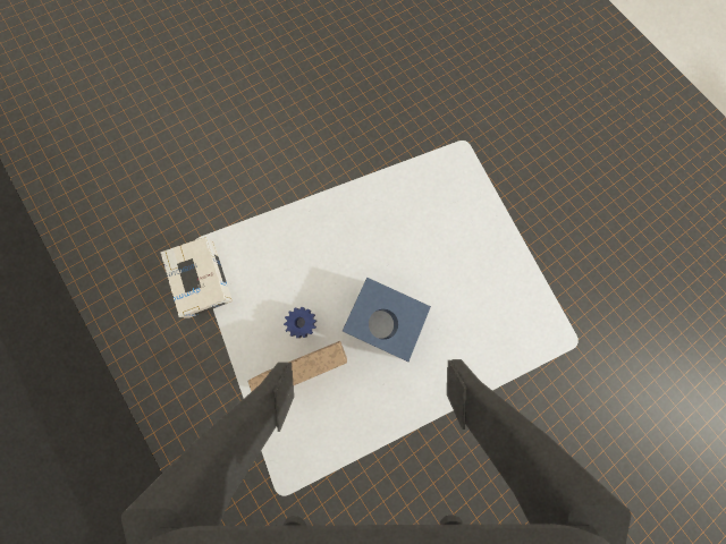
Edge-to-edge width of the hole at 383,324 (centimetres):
4
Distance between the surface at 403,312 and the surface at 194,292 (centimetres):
26
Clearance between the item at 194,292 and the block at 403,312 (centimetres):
15
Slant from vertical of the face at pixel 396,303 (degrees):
90
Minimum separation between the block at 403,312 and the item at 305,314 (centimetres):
3
